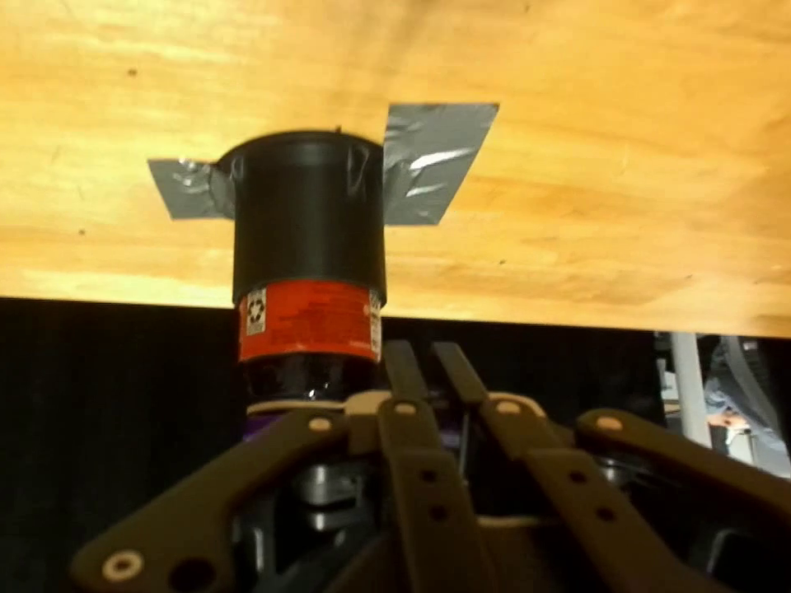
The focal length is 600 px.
longest dimension the orange label
Answer in inches.
2.6 inches
Please work out how wide the orange label is. Answer in inches.
1.3 inches
